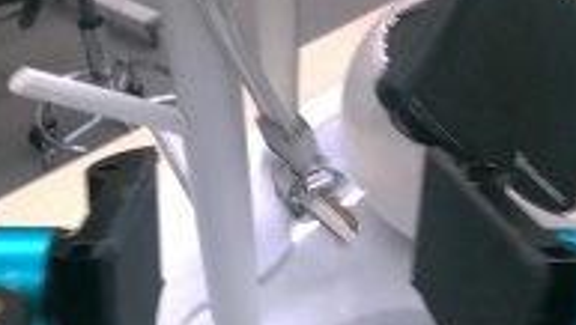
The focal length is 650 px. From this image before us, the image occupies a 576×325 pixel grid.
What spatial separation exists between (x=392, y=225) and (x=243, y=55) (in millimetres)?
148

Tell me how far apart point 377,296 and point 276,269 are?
0.05 m

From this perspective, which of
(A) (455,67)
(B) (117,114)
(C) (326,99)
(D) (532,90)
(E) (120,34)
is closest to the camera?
(B) (117,114)

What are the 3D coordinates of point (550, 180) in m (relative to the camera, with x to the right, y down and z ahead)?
(0.107, 0.008, 0.274)

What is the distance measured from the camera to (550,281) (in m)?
0.08

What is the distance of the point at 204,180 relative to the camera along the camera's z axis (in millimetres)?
202

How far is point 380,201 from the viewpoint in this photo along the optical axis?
290 mm

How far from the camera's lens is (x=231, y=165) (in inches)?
7.91

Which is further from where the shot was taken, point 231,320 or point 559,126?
point 559,126

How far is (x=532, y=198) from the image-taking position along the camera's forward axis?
0.848 feet

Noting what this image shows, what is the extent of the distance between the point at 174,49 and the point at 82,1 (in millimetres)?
1063

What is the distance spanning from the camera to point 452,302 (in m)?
0.10

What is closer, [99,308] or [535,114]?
[99,308]

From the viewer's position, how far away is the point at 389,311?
0.29 metres

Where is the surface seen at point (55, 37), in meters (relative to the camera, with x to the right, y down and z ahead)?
(-0.647, -0.347, 1.765)

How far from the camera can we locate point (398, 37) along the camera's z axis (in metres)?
0.27
